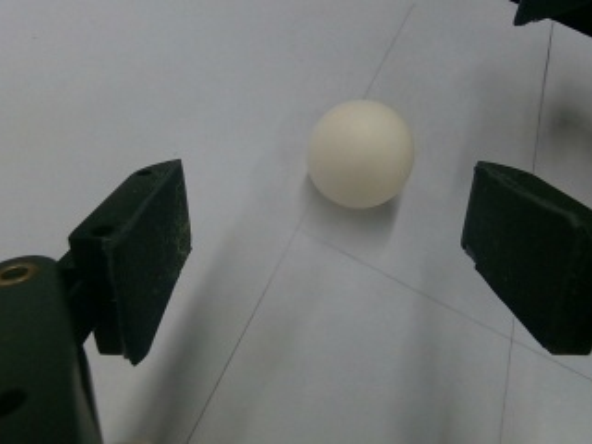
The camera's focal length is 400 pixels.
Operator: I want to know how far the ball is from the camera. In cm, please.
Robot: 13.5 cm
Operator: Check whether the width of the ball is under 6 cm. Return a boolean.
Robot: True
